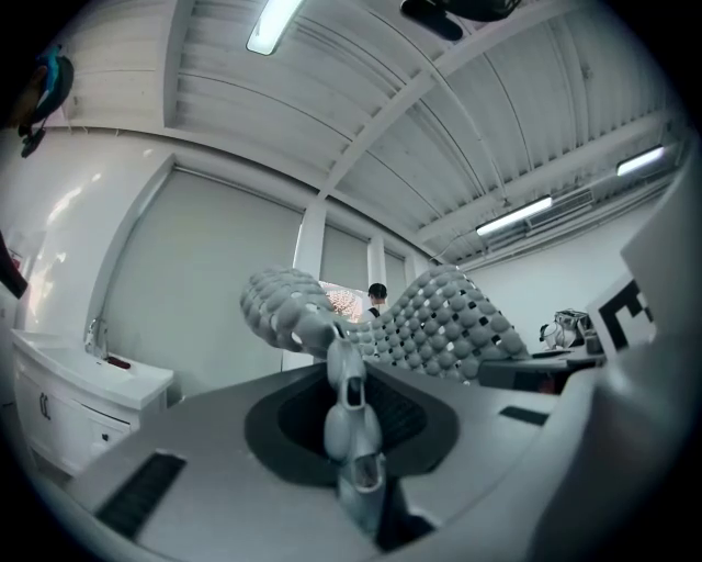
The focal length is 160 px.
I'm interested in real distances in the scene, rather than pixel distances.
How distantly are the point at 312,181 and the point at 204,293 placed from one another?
1388 mm

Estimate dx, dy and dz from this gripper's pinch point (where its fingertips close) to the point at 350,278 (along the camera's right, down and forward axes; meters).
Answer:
(-0.015, -0.080, 1.753)

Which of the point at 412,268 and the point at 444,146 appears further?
the point at 412,268

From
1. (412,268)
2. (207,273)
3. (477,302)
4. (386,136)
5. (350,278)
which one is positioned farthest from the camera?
(412,268)

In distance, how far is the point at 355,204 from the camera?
186.1 centimetres

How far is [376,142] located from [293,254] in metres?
1.329

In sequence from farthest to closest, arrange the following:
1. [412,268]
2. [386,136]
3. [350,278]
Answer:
[412,268] → [350,278] → [386,136]

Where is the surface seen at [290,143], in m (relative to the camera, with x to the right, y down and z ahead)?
(-0.572, -1.293, 1.241)

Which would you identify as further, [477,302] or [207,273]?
[207,273]

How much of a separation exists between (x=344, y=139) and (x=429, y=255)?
2401 mm

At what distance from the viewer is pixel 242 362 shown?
1.019 m

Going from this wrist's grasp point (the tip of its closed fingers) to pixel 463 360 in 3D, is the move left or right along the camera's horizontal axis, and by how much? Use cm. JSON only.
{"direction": "right", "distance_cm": 13.6}

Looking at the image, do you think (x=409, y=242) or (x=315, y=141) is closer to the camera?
(x=315, y=141)

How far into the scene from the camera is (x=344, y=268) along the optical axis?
6.071 feet

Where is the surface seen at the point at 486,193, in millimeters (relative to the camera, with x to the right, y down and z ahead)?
(1730, -1113, 1625)

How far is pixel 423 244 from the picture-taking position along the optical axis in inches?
101.30

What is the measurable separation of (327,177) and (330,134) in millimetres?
448

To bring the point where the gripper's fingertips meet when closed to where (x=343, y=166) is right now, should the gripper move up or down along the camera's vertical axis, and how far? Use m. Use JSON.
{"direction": "up", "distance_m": 1.122}

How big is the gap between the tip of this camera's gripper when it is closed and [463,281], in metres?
0.207

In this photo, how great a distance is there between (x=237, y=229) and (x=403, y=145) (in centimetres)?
169.7

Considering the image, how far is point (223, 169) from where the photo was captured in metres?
1.113

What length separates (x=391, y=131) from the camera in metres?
1.168

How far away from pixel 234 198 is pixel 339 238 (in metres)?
1.179

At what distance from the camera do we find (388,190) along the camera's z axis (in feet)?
5.977

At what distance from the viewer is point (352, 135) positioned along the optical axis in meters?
1.217

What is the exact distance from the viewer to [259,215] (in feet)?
4.433

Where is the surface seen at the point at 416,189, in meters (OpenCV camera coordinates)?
(0.788, -1.105, 1.781)
